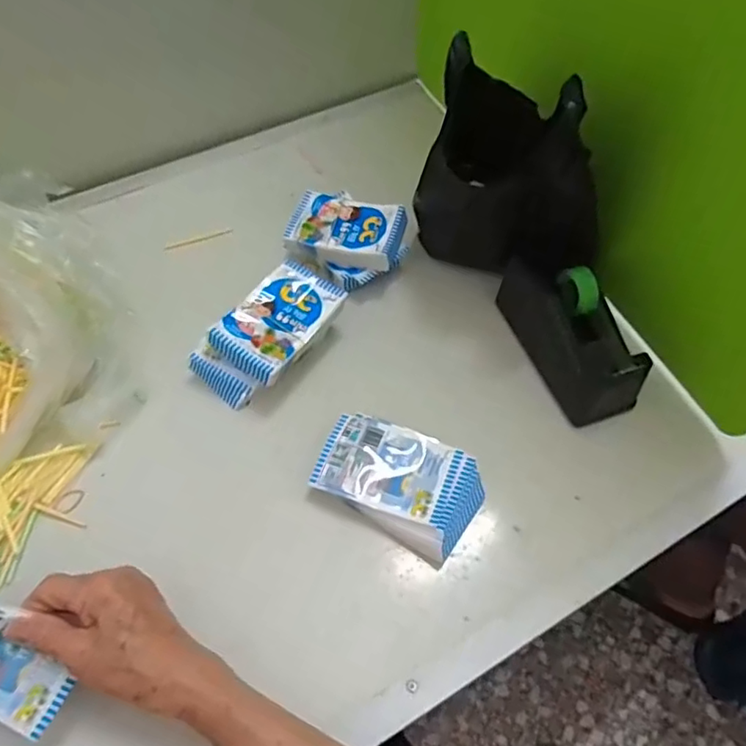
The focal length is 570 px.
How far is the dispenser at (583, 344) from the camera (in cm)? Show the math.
Endpoints: (517, 260), (616, 415)
Real span ≈ 16.0 cm
Span in pixels = √((616 − 517)² + (415 − 260)²) = 184 px
Distance from the camera = focal length × real span / span in pixels = 570 × 16.0 / 184 = 49.6 cm
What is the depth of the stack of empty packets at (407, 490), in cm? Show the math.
Endpoints: (330, 432), (470, 523)
Real span ≈ 13.1 cm
Span in pixels = √((470 − 330)² + (523 − 432)²) = 167 px
Distance from the camera = focal length × real span / span in pixels = 570 × 13.1 / 167 = 44.7 cm
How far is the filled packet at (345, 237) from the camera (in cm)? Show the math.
Endpoints: (287, 224), (403, 243)
Real span ≈ 11.6 cm
Span in pixels = √((403 − 287)² + (243 − 224)²) = 118 px
Distance from the camera = focal length × real span / span in pixels = 570 × 11.6 / 118 = 56.0 cm
